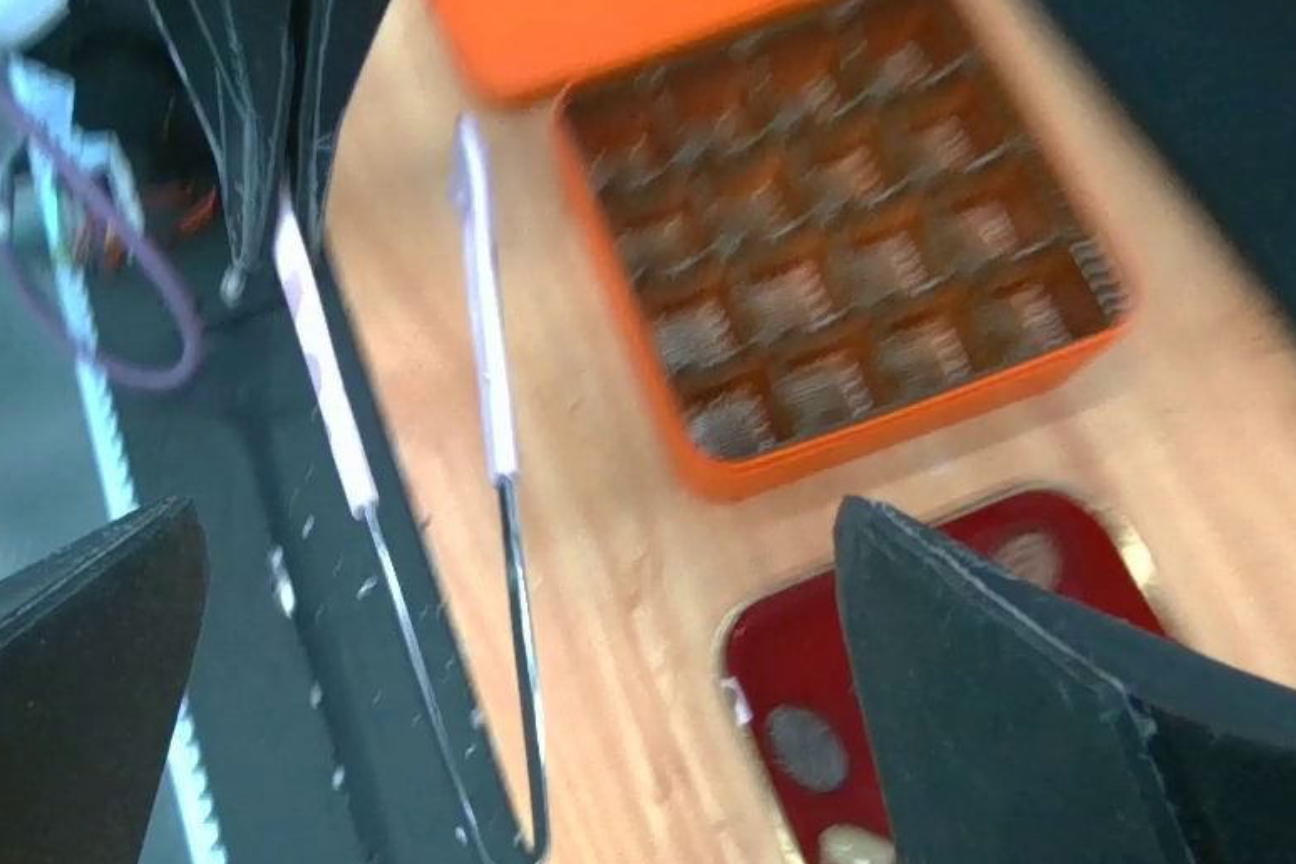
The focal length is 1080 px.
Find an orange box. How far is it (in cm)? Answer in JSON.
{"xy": [848, 248], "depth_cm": 46.5}
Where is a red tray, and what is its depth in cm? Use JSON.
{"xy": [1072, 550], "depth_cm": 42.7}
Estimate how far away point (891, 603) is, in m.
0.123
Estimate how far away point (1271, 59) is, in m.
0.478
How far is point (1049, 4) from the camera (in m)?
0.498
